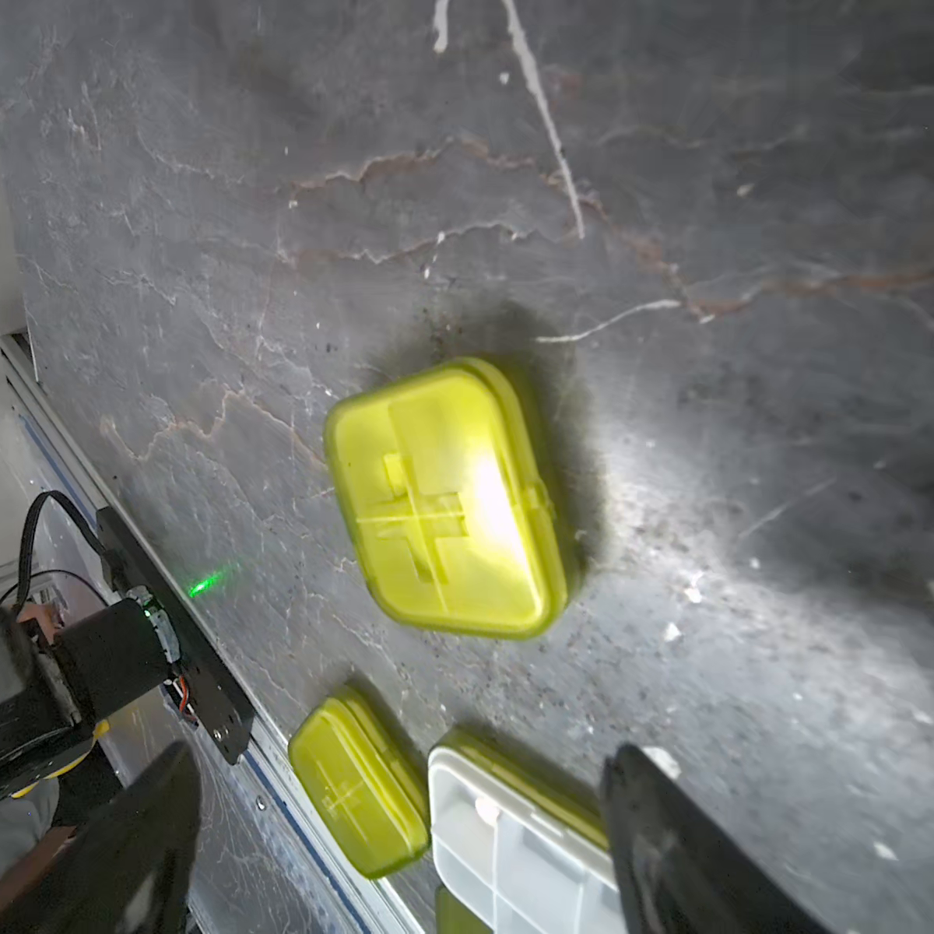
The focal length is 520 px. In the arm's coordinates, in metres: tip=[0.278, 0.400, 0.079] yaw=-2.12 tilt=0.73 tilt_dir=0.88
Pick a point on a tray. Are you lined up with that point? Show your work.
Tray: at (508, 840)
Going straight down, the gripper lands at: (554, 621)
Offset right in the image ≈ -0.008 m
Offset up in the image ≈ -0.085 m
Image right, in the arm's axes = (cos(yaw), sin(yaw)) = (cos(-2.12), sin(-2.12)) = (-0.522, -0.853)
Image up, in the arm's axes = (-sin(yaw), cos(yaw)) = (0.853, -0.522)
Move = offset right × image right + offset up × image up = -0.008 × (-0.522, -0.853) + (-0.085) × (0.853, -0.522) = (-0.068, 0.051) m
Target = tip + move = (0.278, 0.400) + (-0.068, 0.051) = (0.210, 0.451) m
Length of the move = √((-0.068)² + 0.051²) = 0.085 m
Lined up (within 0.02 m)? 0.085 ≥ 0.02, so no
